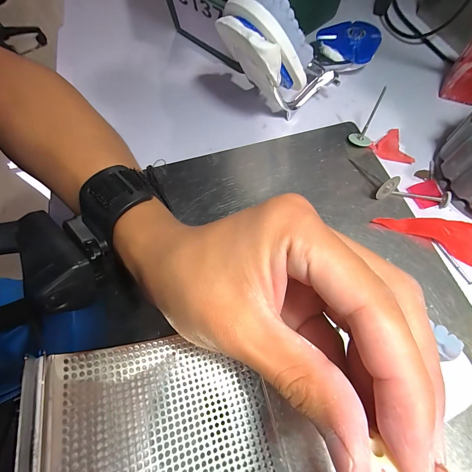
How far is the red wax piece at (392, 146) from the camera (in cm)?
23.6
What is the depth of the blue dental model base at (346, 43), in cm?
27.5
